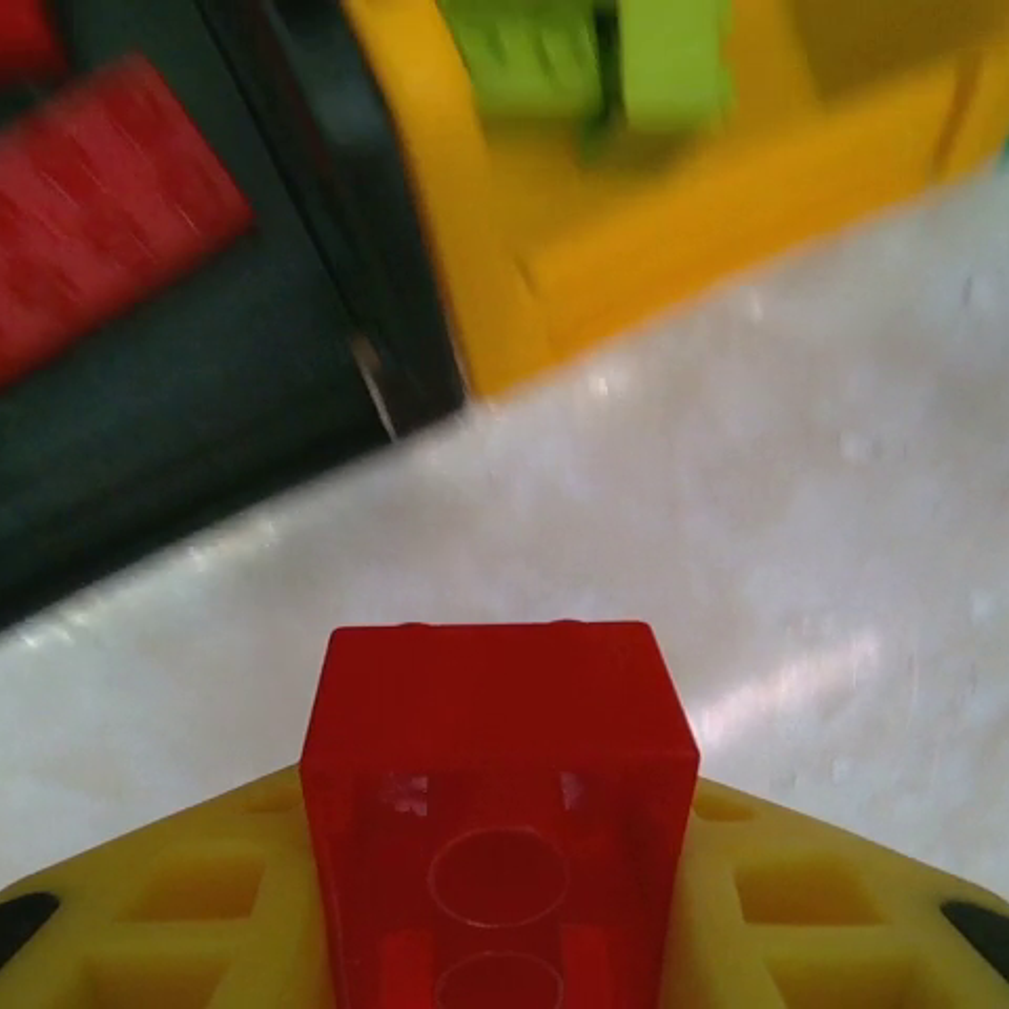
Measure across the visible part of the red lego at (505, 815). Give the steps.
True size ~ 3.0 cm
Endpoints: (310, 815), (686, 815)
Apparent size = 686 - 310 = 376 px
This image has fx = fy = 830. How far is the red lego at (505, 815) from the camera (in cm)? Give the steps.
Depth = focal length * true size / apparent size = 830 * 3.0 / 376 = 6.6 cm
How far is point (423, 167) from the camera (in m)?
0.11
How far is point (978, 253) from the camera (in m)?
0.20
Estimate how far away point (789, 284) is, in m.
0.20
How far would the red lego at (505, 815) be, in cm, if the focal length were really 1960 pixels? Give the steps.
Depth = focal length * true size / apparent size = 1960 * 3.0 / 376 = 15.6 cm
